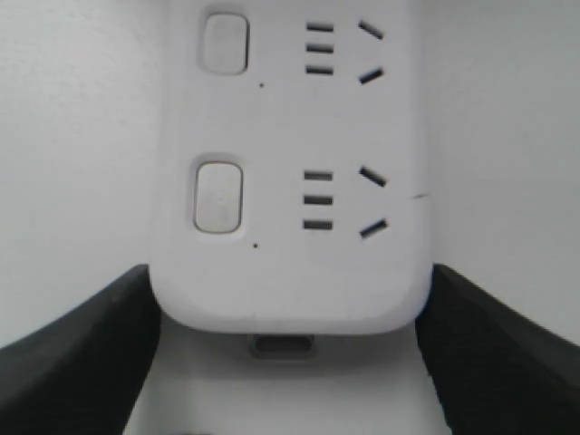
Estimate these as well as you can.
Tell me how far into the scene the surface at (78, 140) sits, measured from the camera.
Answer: 5 inches or so.
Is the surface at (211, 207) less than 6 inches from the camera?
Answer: Yep.
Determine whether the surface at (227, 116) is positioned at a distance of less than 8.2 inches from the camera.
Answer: Yep.
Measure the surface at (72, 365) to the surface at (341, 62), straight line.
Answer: Close to 4 inches.
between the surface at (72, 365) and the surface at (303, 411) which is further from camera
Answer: The surface at (303, 411).
